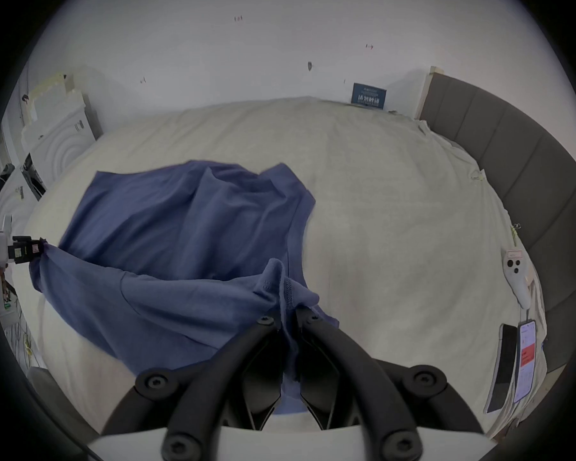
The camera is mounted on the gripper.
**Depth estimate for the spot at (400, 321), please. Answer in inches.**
6.4 in

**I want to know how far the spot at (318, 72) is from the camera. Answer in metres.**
0.644 m

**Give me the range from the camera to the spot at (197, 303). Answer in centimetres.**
14.1 cm

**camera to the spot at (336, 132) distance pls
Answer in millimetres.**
418 mm

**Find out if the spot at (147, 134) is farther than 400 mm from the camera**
Yep

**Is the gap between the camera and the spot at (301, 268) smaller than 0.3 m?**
Yep

